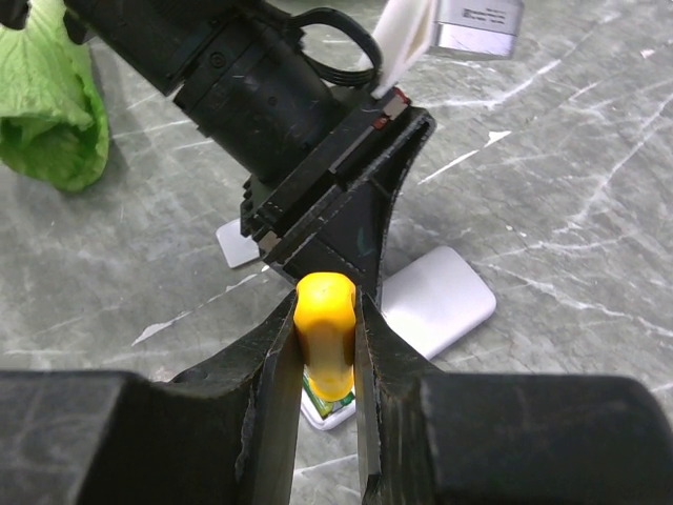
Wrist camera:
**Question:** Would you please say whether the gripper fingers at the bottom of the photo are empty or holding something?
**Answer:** They are holding a yellow-orange object.

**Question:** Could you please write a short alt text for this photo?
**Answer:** A black gripper holds a yellow-orange object near another robot arm, above a grey marble-patterned surface with white items and a leafy green item.

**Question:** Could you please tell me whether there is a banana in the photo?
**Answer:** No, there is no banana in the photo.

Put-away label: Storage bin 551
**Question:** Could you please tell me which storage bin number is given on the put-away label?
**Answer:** The label gives storage bin 551.

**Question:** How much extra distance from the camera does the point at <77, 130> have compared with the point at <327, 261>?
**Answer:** My estimate is 12.5 cm.

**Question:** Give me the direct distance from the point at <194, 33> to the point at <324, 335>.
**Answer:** Just about 12.5 cm.

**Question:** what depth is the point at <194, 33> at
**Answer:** I'd estimate 15.6 cm.

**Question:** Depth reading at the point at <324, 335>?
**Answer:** Maybe 11.2 cm.

